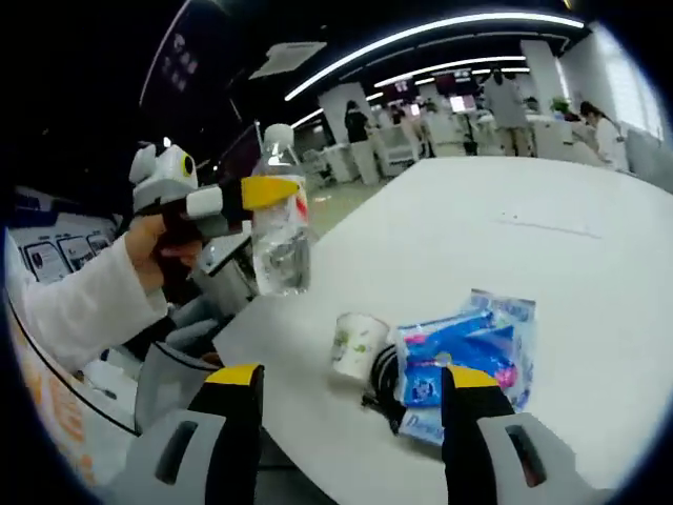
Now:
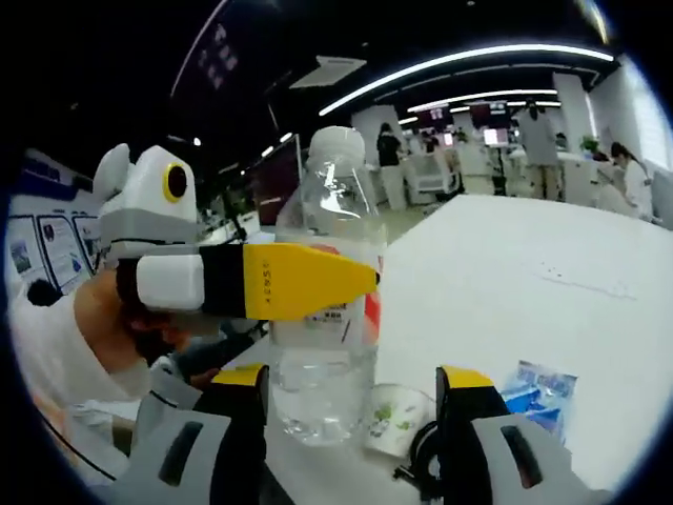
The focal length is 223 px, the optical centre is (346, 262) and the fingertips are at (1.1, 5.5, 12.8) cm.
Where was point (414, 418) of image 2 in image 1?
[370, 342]
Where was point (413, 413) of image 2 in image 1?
[368, 338]
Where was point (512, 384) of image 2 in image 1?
[465, 309]
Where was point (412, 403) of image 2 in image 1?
[366, 327]
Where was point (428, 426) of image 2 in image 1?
[387, 353]
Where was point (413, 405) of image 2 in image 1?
[367, 329]
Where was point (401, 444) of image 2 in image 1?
[359, 366]
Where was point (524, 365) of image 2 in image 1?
[477, 293]
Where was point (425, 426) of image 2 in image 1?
[383, 351]
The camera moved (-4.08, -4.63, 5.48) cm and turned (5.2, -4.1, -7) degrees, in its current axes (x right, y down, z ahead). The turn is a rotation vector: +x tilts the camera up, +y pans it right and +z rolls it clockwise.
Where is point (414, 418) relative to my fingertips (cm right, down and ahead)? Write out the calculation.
Same point in image 1: (370, 342)
Lens distortion: too large to triangulate
Depth by eye: about 18.9 cm
Right of the camera: about 7.4 cm
Down from the camera: about 16.8 cm
From the fingertips = (right, down, depth) - fingertips = (7.4, 16.8, 18.9) - (1.1, 5.5, 12.8) = (6.3, 11.3, 6.1) cm
Between the fingers? no
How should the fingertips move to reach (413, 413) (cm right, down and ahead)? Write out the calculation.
Same point in image 1: (368, 338)
Lens distortion: too large to triangulate
Depth by eye: about 19.1 cm
Right of the camera: about 7.2 cm
Down from the camera: about 16.3 cm
From the fingertips = (right, down, depth) - fingertips = (7.2, 16.3, 19.1) - (1.1, 5.5, 12.8) = (6.1, 10.8, 6.3) cm
Between the fingers? no
